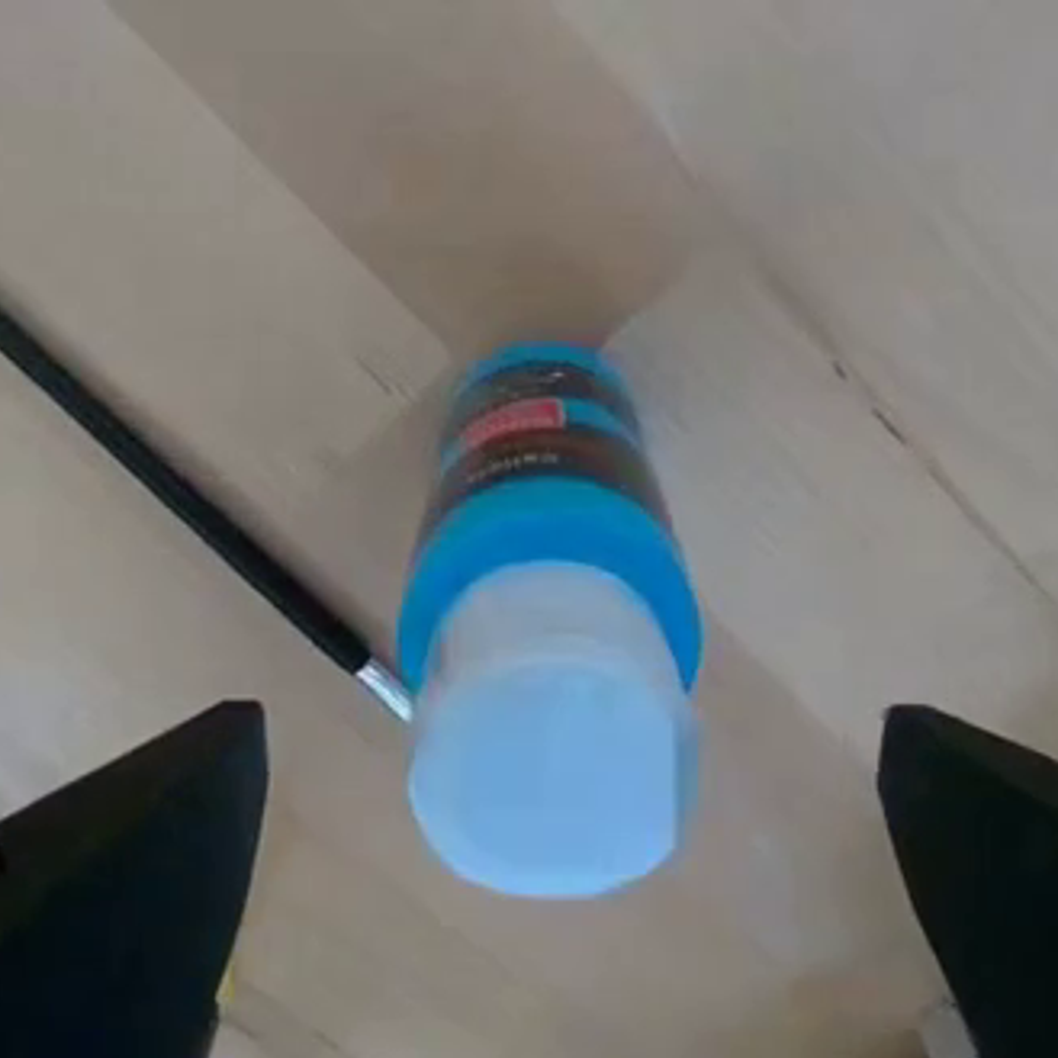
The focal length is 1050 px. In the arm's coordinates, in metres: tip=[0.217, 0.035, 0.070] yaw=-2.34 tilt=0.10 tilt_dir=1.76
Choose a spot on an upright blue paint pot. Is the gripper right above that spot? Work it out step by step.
Upright blue paint pot: at (545, 657)
Where the gripper would land: (588, 748)
Gap right in the image ≈ -0.005 m
Gap up in the image ≈ 0.018 m
Image right, in the arm's axes = (cos(yaw), sin(yaw)) = (cos(-2.34), sin(-2.34)) = (-0.696, -0.718)
Image up, in the arm's axes = (-sin(yaw), cos(yaw)) = (0.718, -0.696)
Move = gap right × image right + gap up × image up = -0.005 × (-0.696, -0.718) + 0.018 × (0.718, -0.696) = (0.016, -0.009) m
New position = tip + move = (0.217, 0.035) + (0.016, -0.009) = (0.233, 0.026) m
Distance to move = √(0.016² + (-0.009)²) = 0.018 m
Lined up (within 0.02 m)? 0.018 < 0.02, so yes
